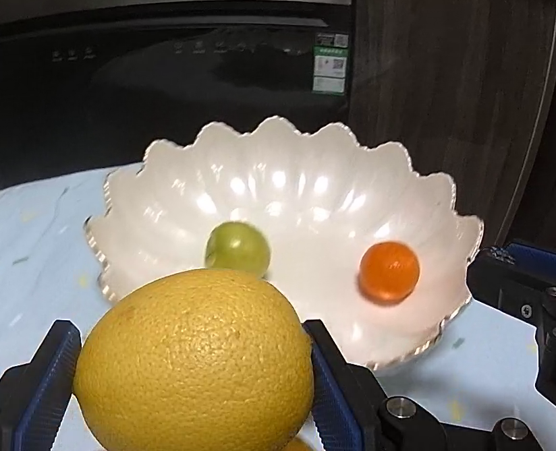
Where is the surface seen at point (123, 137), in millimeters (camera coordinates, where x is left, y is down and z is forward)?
(232, -136, 590)

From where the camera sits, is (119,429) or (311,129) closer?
(119,429)

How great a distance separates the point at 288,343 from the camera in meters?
0.088

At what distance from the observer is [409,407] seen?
77mm

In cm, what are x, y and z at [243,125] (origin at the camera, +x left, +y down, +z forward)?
(4.6, -14.3, 57.8)

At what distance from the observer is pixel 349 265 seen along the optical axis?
1.098 feet

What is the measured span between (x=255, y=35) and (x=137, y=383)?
19.81 inches

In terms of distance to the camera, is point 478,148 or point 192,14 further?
point 478,148

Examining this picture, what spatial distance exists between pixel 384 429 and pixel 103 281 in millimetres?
187

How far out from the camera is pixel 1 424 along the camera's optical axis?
0.057m

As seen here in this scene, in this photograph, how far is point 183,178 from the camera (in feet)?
1.181

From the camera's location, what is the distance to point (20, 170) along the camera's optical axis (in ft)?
2.054

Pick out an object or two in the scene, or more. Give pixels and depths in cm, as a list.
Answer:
- bowl [326,181]: 39.2 cm
- dark built-in oven [164,78]: 53.4 cm
- large yellow citrus fruit [191,372]: 7.7 cm

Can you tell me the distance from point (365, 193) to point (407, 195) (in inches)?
1.66

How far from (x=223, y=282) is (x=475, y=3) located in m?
0.554

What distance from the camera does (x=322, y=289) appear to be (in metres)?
0.312

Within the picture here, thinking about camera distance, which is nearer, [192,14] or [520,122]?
[192,14]

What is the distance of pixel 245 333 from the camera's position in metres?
0.083
